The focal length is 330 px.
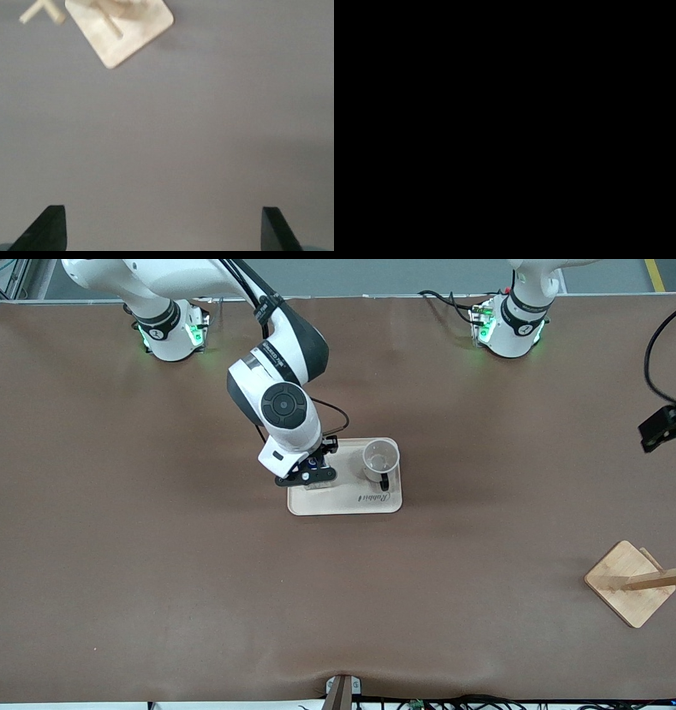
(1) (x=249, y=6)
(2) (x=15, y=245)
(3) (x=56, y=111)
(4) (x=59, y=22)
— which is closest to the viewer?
(2) (x=15, y=245)

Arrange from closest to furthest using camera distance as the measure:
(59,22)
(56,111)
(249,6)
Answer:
1. (59,22)
2. (249,6)
3. (56,111)

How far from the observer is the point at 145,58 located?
24.93 inches

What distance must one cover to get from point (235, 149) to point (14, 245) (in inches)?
21.11

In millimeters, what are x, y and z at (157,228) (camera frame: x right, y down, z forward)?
(-19, 206, 688)

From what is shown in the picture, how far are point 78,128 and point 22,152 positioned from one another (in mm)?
141

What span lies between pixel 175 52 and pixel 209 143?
0.18m

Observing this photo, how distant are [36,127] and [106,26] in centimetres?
25.8

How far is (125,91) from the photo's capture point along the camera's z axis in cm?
65.2

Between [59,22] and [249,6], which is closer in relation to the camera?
[59,22]

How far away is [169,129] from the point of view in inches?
25.50

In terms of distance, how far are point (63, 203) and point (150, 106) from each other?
0.931 ft

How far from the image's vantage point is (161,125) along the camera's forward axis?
64.9 cm

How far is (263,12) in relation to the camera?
575 millimetres

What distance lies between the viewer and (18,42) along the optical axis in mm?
682

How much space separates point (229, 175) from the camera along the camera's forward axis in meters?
0.64

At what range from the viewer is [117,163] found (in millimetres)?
681

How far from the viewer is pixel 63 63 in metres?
0.67

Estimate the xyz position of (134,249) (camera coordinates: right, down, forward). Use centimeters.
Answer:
(-6.5, 25.3, 70.5)

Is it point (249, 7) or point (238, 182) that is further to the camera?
point (238, 182)

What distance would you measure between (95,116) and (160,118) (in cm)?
13.4

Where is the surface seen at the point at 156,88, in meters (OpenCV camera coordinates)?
(-0.020, -0.072, 0.639)

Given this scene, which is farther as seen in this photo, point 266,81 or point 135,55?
point 135,55
